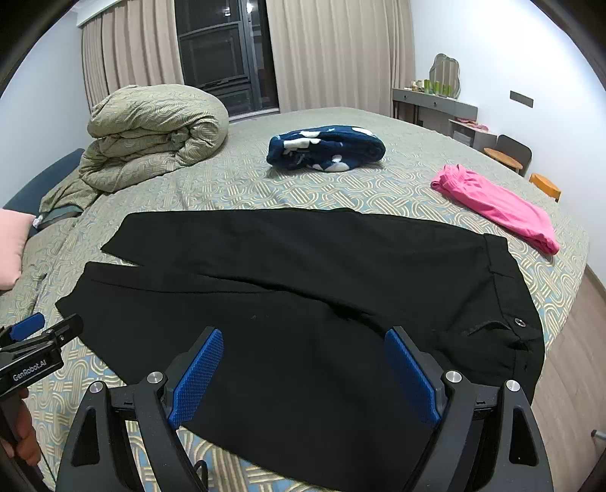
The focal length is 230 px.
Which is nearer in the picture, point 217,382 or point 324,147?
point 217,382

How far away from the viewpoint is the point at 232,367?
0.684ft

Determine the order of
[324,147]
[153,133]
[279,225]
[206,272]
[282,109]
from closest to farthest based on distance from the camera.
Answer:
[206,272] < [279,225] < [324,147] < [153,133] < [282,109]

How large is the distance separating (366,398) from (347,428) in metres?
0.031

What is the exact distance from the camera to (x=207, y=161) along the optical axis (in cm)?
75.0

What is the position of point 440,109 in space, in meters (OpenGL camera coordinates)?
(1.420, 1.648, -1.730)

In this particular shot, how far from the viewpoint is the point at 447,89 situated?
1.679m

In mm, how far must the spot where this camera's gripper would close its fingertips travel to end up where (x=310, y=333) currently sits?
92

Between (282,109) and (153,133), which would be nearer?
(153,133)

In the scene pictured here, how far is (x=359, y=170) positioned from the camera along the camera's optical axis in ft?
1.753

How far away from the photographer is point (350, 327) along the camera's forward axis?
0.710 ft

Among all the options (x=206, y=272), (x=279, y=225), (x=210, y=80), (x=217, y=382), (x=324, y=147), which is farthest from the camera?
(x=210, y=80)

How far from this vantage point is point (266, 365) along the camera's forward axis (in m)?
0.205

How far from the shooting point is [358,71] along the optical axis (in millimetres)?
1905

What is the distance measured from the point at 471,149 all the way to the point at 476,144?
1.359 m

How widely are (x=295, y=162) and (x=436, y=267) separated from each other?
41.6 centimetres

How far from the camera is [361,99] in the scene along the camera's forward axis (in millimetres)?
2155

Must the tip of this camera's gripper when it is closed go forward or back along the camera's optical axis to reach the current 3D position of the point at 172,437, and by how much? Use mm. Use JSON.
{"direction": "back", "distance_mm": 85}

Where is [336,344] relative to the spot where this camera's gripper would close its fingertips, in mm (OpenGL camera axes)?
(28, -36, -77)

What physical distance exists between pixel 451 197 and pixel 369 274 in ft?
1.026

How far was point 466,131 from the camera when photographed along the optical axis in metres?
1.552

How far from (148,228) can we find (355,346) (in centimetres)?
49.8

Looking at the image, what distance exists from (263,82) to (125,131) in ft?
5.990

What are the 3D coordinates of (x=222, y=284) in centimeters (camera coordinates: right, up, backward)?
(-10.4, -2.3, -27.9)

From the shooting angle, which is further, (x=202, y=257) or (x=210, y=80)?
(x=210, y=80)

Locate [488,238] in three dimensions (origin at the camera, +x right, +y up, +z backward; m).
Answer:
(0.305, 0.046, -0.300)

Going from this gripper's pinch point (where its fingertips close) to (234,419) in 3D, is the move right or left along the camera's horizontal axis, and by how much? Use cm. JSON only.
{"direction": "left", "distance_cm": 6.5}
